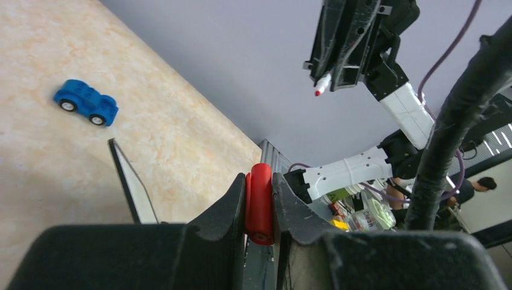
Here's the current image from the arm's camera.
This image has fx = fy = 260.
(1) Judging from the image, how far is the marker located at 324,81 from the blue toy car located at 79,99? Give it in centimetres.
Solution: 42.0 cm
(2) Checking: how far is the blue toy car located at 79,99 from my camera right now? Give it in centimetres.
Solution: 44.5 cm
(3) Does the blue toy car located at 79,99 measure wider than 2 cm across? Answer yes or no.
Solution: yes
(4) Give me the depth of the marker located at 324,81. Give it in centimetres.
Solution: 25.9 cm
